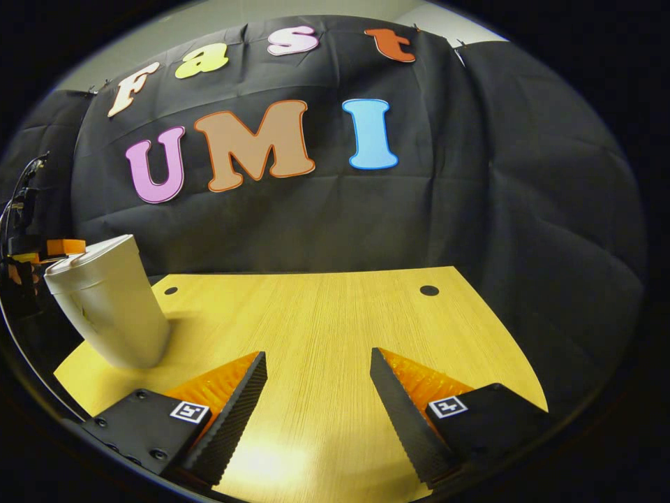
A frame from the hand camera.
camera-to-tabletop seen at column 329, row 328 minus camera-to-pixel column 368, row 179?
About -19.5 centimeters
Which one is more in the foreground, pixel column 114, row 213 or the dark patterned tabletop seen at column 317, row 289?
I can't tell, because I don't see any dark patterned tabletop.
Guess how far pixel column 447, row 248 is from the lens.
About 75.4 centimeters
